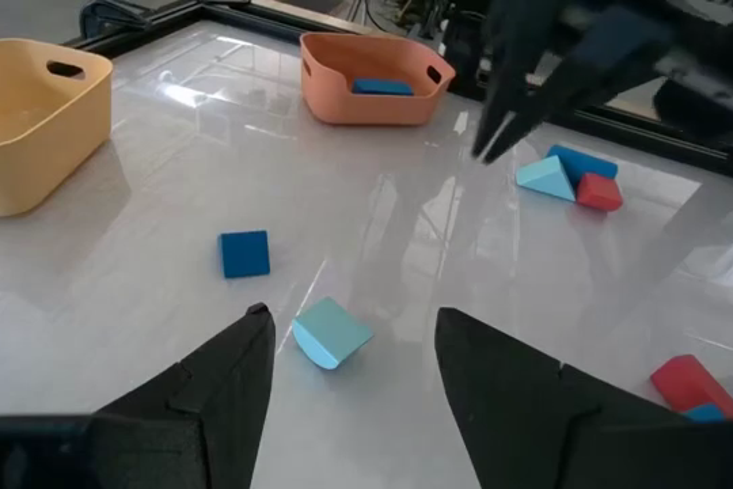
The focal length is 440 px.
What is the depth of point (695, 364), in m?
0.261
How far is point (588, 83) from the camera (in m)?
0.187
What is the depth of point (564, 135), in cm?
53.8
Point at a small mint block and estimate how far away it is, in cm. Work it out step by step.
Pixel: (540, 175)
Edges: (544, 191), (554, 156)
Size in the image = √((554 − 544)² + (191 − 156)²) = 36 px
Physical size ≈ 3.7 cm
Distance = focal length × physical size ÷ size in the image = 440 × 3.7 ÷ 36 = 45.2 cm
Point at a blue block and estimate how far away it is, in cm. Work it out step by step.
Pixel: (330, 333)
Edges: (310, 307), (349, 355)
Size in the image = √((349 − 310)² + (355 − 307)²) = 62 px
Physical size ≈ 3.4 cm
Distance = focal length × physical size ÷ size in the image = 440 × 3.4 ÷ 62 = 24.1 cm
